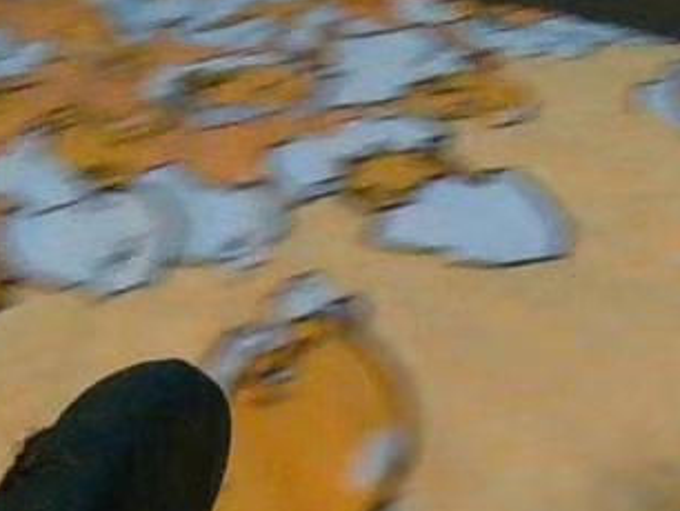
Operator: Pixel (x=256, y=369) and pixel (x=178, y=256): how much farther off is the second one? Report lengths in cm. Tell me briefly.
Robot: The gap is 11.7 cm.
Operator: Pixel (x=136, y=287) and pixel (x=492, y=21): how much farther off is the second one? Report lengths in cm. Tell me briefly.
Robot: The gap is 41.1 cm.
Operator: Pixel (x=458, y=474) and pixel (x=530, y=209): how much farther off is the second one? Report lengths in cm. Tell me briefly.
Robot: The gap is 22.1 cm.
